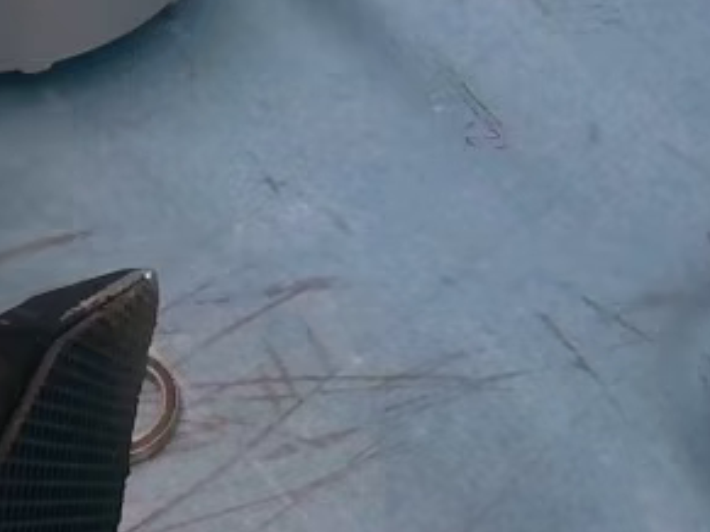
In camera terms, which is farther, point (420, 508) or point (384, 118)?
point (384, 118)

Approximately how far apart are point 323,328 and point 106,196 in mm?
52

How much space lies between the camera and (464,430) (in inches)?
6.96

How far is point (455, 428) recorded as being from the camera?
0.177 m

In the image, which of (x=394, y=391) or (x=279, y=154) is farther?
(x=279, y=154)

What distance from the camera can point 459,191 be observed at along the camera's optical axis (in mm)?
208

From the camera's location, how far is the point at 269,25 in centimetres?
22.7

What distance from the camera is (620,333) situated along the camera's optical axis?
0.194 m

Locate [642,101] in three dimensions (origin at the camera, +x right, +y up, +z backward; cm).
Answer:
(7.0, 4.0, -23.2)

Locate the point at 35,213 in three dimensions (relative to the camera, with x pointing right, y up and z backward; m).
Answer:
(-0.062, 0.010, -0.189)

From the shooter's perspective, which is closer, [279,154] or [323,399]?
[323,399]

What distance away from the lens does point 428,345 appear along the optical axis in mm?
186

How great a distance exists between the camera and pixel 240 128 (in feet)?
0.684

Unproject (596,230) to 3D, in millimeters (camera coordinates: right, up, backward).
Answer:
(52, 8, -207)

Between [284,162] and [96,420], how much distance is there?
0.404 ft

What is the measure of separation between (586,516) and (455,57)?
0.112 m

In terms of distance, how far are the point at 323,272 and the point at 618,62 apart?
10.1 cm

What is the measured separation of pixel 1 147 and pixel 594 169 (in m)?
0.128

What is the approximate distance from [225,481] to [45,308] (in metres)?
0.086

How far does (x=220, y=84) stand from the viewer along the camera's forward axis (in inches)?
8.46

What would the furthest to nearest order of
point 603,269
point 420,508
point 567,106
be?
1. point 567,106
2. point 603,269
3. point 420,508

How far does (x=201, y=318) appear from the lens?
0.596ft

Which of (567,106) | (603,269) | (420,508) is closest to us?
(420,508)
